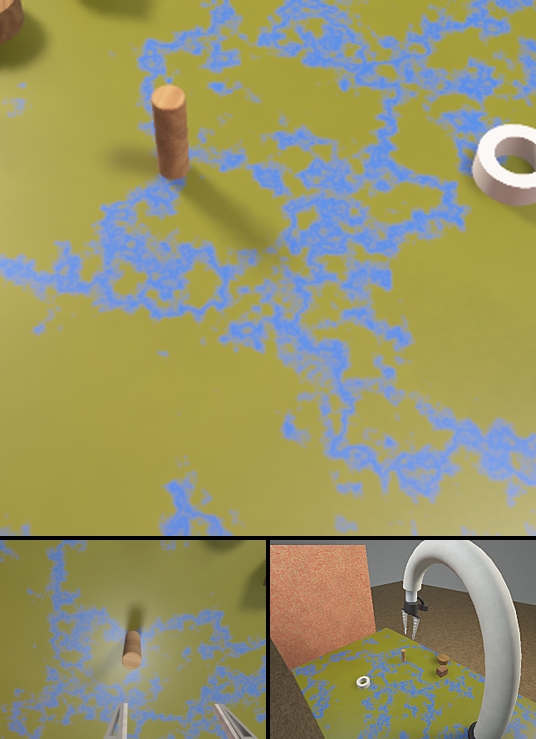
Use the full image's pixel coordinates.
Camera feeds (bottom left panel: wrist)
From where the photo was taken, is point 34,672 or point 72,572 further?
point 34,672

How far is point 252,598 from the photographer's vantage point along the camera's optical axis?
243 millimetres

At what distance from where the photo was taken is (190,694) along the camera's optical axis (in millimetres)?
299

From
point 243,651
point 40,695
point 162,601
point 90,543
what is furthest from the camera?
point 40,695

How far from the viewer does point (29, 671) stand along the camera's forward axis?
0.946ft

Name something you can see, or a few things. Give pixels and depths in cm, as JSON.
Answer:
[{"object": "cylinder", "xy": [132, 651], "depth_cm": 20.2}]

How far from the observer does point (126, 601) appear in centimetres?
24.7

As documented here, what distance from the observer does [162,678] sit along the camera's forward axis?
0.946 feet

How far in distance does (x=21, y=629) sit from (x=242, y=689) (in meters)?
0.328

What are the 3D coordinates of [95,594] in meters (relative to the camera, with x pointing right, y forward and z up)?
(-0.047, 0.245, 0.056)

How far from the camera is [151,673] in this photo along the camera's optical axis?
0.286 m

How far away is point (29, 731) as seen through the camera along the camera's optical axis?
33.2 centimetres

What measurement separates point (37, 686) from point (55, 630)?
0.098 m

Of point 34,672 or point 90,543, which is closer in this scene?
point 90,543

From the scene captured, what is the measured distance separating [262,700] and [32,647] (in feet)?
1.145

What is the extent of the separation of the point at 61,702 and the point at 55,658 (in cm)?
7.9

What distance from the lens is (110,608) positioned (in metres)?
0.251

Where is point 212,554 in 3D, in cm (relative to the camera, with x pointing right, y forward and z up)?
(9.2, 22.5, 9.8)
